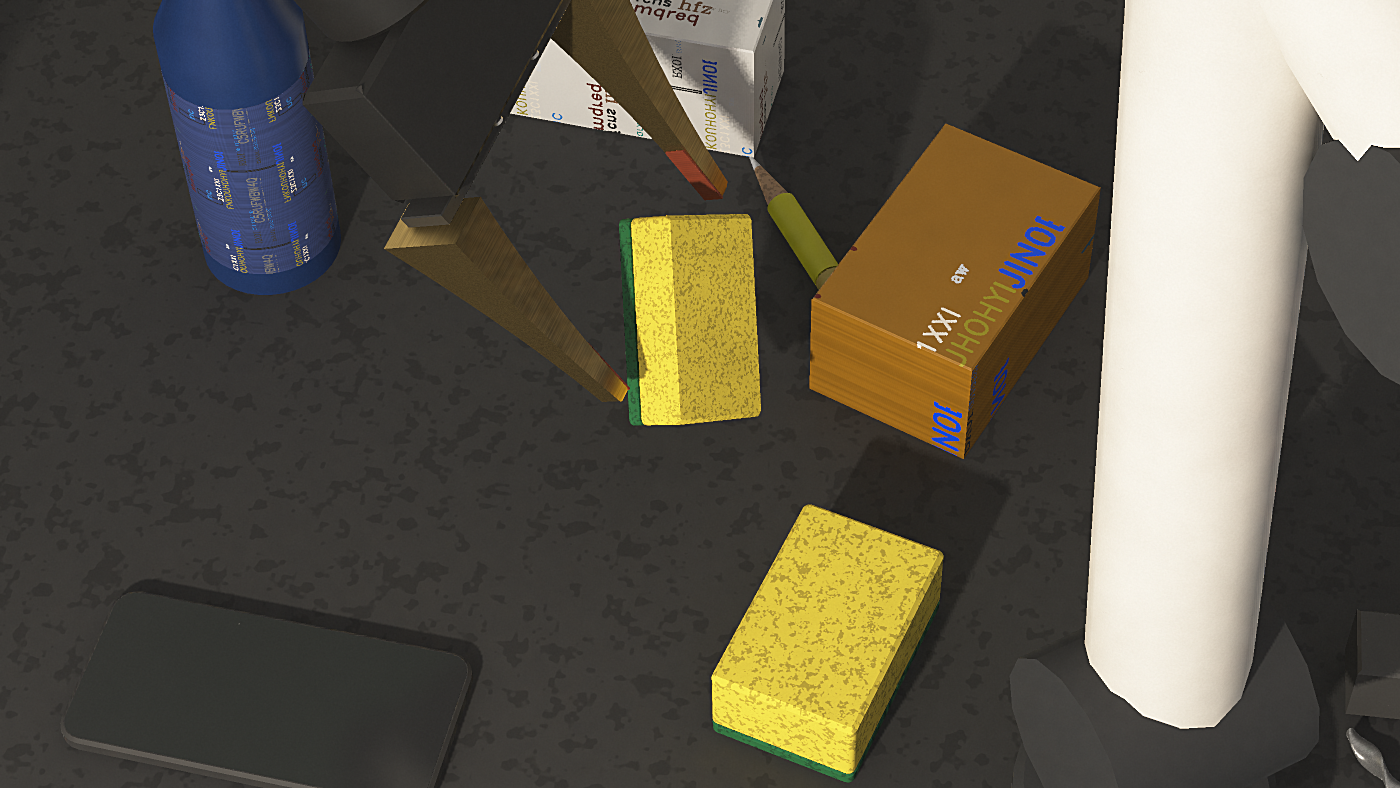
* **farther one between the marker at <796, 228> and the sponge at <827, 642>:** the marker
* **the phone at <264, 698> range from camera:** 1.17 m
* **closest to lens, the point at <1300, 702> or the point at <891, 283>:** the point at <1300, 702>
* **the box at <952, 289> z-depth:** 1.23 m
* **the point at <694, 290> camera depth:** 1.17 m
